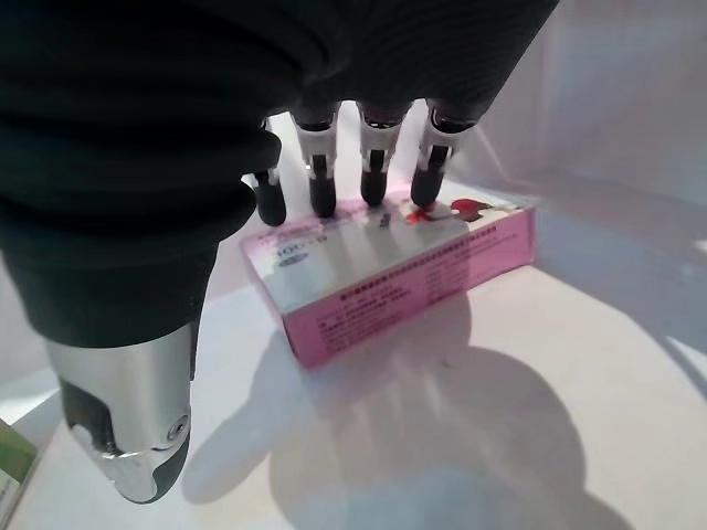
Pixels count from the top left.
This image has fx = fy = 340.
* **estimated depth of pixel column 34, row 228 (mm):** 46
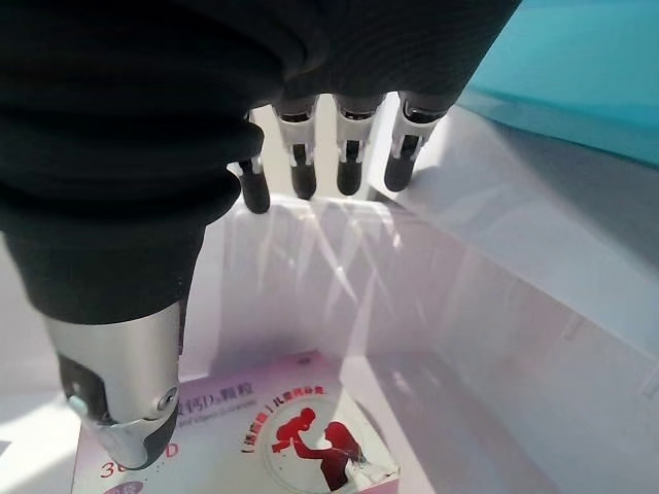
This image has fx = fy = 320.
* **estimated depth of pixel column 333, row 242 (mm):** 196
